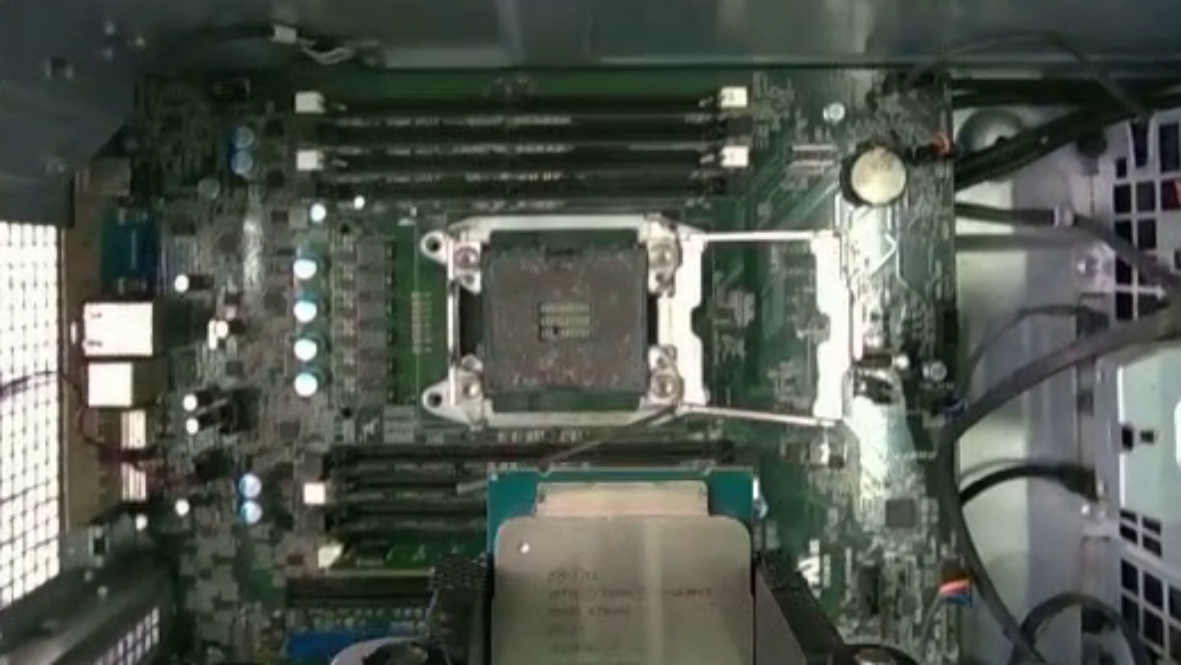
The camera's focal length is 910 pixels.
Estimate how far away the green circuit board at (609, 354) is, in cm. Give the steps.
Real span ≈ 28.2 cm
Opposite edges: (174, 373), (954, 340)
Span in the image = sqrt((954 - 174)^2 + (373 - 340)^2) = 781 px
Depth = focal length * real span / span in the image = 910 * 28.2 / 781 = 32.9 cm
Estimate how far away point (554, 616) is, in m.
0.149
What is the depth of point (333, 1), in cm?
23.9
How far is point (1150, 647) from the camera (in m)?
0.316
